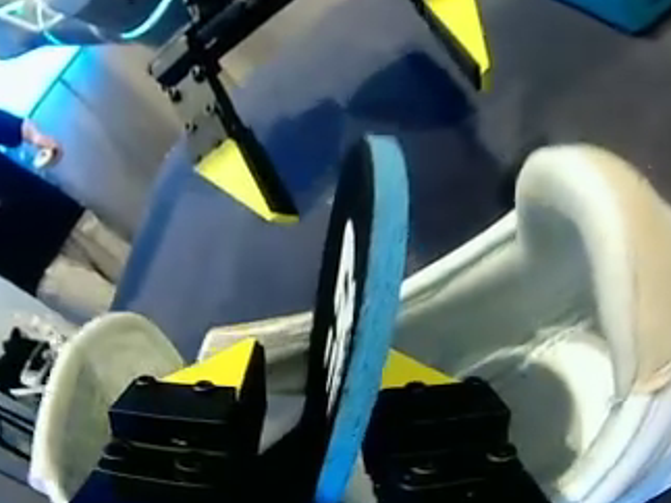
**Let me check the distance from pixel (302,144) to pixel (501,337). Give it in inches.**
14 in

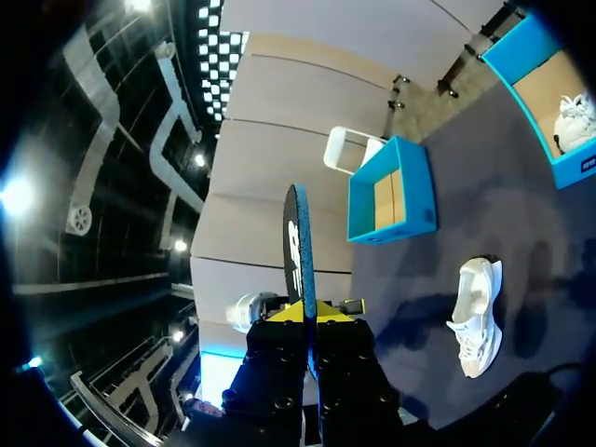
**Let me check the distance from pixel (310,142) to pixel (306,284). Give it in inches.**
81 in

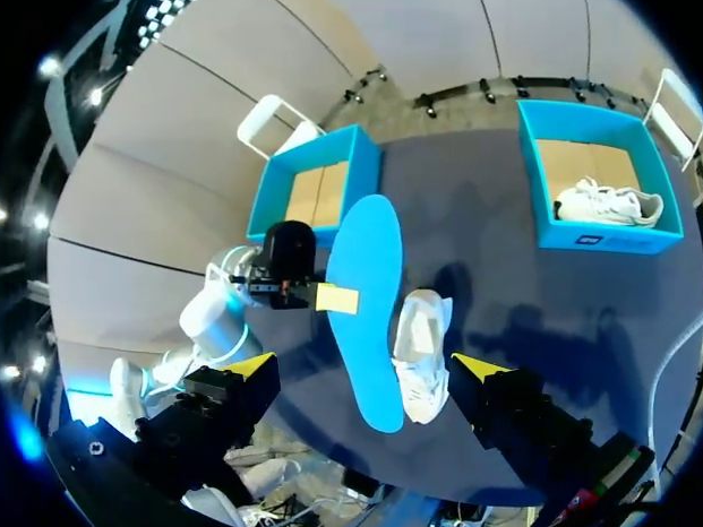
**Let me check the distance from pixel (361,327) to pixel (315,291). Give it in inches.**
2 in

